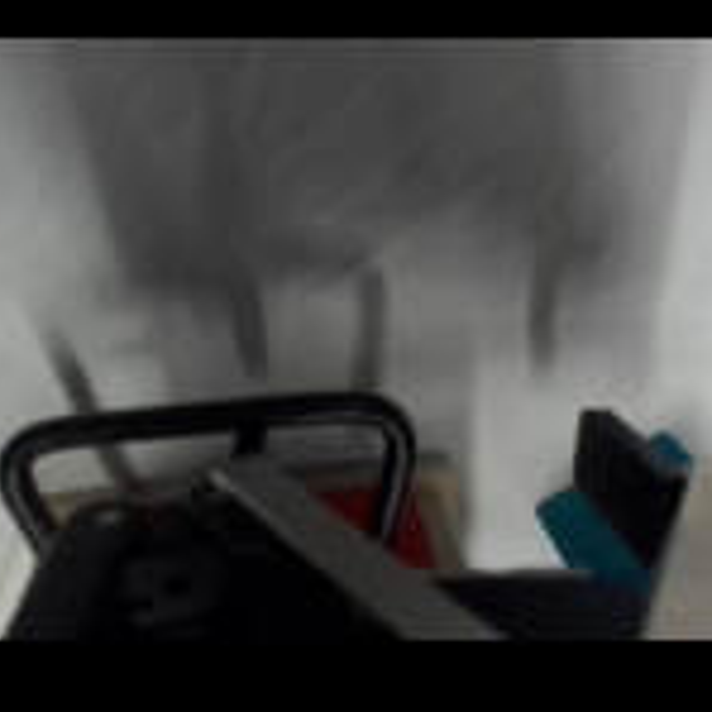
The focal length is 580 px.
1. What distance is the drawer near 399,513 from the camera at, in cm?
15.0 cm
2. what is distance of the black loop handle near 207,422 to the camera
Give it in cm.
13.6 cm
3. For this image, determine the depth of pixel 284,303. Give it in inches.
6.6 in
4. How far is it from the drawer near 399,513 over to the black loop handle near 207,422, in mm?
54 mm
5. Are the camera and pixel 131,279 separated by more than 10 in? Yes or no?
No
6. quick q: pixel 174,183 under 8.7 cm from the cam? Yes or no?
No
